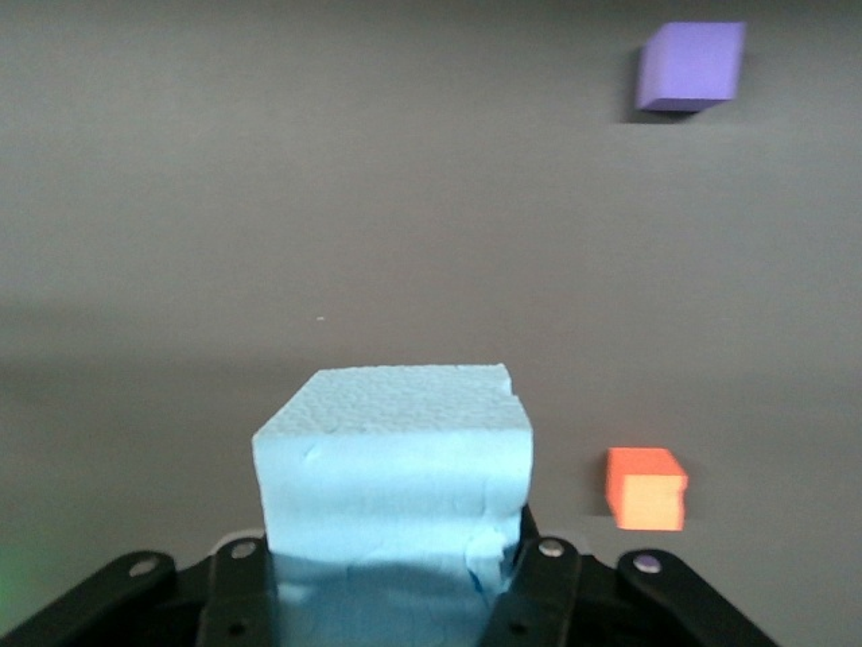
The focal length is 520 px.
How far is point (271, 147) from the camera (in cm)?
54.3
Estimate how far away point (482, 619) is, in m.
0.108
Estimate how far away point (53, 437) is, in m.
0.641
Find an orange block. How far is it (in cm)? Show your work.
Position in the image: (645, 489)
Endpoints: (645, 531), (648, 447)
Apparent size = √((648 - 645)² + (531 - 447)²) = 84 px
Actual size ≈ 8.8 cm
Depth = focal length · actual size / apparent size = 520 · 8.8 / 84 = 54.5 cm
